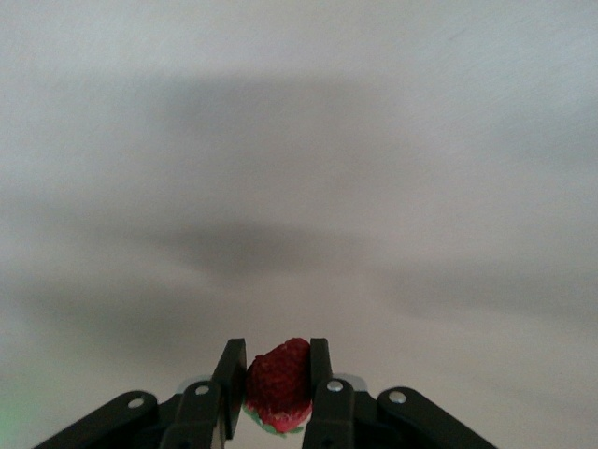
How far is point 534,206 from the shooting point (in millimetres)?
219

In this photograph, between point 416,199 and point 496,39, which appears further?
point 416,199

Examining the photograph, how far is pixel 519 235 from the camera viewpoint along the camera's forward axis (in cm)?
22.7

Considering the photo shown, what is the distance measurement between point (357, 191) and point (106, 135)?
0.183 m

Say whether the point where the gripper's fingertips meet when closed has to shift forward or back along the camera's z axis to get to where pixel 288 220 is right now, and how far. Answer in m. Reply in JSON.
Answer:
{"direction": "forward", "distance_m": 0.092}

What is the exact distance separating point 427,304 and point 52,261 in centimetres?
31.4

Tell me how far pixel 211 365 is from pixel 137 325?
0.246ft

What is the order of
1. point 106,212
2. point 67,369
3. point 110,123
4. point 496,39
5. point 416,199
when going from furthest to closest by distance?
point 67,369 > point 106,212 > point 110,123 > point 416,199 > point 496,39

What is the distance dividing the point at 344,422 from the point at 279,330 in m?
0.205

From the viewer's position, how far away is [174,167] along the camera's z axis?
25.8 cm

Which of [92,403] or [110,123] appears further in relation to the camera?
[92,403]

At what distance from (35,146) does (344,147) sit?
236 mm

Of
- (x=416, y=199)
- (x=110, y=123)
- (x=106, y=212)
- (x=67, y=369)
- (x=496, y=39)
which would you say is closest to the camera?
(x=496, y=39)

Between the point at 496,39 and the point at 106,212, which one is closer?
the point at 496,39

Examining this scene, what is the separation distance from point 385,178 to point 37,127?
0.258m

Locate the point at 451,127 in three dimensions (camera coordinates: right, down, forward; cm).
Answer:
(8.9, -5.8, 21.2)

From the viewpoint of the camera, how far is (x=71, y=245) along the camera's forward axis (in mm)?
304

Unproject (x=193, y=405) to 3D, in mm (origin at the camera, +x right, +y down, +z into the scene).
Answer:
(-32, 54, 108)

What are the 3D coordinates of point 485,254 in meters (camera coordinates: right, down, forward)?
(0.121, 0.019, 0.236)

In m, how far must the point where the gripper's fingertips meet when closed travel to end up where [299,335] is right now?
0.130

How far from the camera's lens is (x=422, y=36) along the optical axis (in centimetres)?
19.8

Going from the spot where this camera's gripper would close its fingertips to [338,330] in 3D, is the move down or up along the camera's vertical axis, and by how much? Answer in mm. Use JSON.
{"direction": "down", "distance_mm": 22}

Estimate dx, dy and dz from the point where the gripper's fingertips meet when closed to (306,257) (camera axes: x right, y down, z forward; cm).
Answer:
(1.5, -3.7, 10.0)

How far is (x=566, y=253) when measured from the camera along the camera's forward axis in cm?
22.5

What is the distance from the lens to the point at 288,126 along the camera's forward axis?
23.2 cm

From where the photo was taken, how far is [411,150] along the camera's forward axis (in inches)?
8.74

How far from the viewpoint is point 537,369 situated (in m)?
0.259
